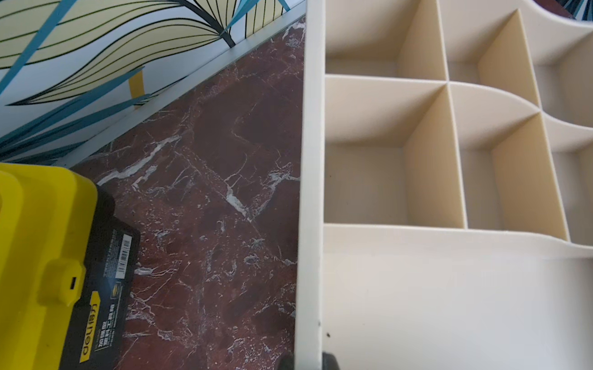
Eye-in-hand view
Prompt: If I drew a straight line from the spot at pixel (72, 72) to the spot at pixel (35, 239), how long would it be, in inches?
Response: 8.4

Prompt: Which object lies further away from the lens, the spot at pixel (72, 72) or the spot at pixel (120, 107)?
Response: spot at pixel (120, 107)

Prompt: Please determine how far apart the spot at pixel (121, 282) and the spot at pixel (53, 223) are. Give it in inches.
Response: 5.0

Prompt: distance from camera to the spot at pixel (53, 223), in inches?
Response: 8.4

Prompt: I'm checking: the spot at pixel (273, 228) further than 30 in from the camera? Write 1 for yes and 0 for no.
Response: 0

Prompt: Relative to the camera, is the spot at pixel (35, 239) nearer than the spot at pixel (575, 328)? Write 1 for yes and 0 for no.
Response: 0

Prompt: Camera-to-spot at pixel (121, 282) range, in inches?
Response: 12.5

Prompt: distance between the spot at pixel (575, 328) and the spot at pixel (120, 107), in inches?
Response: 19.2

